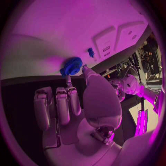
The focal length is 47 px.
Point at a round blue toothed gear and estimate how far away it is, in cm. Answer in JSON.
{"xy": [71, 65], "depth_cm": 12.6}
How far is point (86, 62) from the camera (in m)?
0.176
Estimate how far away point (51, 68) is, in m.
0.119
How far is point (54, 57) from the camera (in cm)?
9.0
